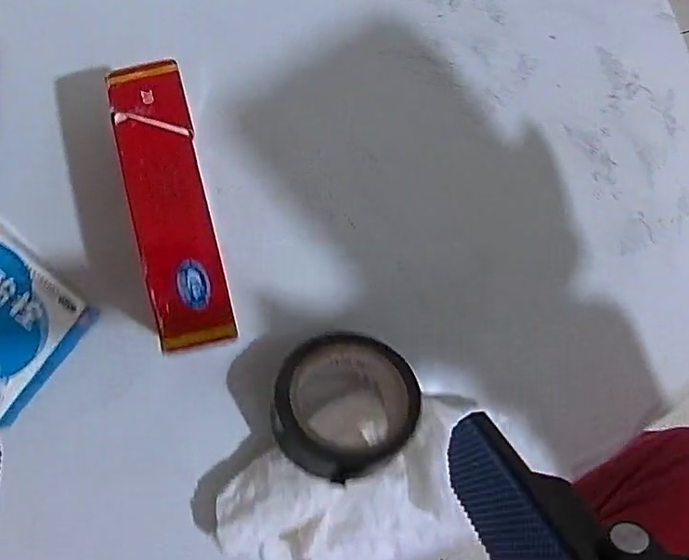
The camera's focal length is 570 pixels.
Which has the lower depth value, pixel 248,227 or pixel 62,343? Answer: Pixel 62,343
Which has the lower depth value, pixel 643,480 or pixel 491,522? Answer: Pixel 491,522
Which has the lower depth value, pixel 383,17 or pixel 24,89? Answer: Pixel 24,89
